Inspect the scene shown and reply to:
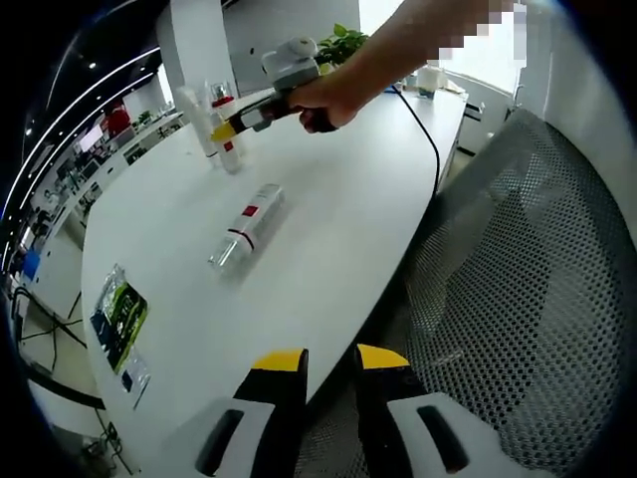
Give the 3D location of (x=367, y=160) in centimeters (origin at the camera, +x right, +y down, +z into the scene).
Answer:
(6.2, -14.2, 30.4)

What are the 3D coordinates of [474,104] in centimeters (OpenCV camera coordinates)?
(117.0, -118.4, 105.9)

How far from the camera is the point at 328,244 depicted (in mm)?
211

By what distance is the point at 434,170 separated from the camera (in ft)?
0.931

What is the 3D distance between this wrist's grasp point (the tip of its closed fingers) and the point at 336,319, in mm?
42

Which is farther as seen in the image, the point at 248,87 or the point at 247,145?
the point at 248,87

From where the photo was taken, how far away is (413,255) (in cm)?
21.0

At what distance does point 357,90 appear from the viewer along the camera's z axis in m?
0.201

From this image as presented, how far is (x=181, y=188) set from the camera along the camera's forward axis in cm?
32.2

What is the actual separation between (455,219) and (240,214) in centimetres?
22.7

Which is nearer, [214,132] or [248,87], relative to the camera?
[214,132]

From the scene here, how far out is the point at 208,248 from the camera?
22.2 centimetres

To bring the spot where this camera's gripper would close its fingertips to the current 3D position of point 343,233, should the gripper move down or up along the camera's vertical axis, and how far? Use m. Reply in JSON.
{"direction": "up", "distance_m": 0.069}

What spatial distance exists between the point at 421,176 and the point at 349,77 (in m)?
0.172

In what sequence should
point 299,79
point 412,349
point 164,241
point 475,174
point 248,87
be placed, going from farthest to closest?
point 248,87
point 164,241
point 299,79
point 475,174
point 412,349

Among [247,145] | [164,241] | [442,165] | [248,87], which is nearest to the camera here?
[164,241]

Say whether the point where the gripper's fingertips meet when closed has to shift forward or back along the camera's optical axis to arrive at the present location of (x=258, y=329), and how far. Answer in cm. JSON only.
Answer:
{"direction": "forward", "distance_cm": 3.9}

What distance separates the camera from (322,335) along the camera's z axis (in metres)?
0.157

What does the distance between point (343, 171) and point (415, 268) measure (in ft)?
0.566

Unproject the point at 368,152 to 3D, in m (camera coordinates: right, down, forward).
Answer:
(0.068, -0.166, 0.322)

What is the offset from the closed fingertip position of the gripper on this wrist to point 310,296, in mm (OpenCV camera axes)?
(-13, -12, 54)

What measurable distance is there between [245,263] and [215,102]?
12.06 inches

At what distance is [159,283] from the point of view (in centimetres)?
19.7

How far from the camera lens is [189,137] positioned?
0.555m

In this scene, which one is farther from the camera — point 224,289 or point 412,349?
point 224,289

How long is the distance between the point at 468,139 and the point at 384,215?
85.20 inches

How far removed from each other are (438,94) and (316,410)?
4.347 feet
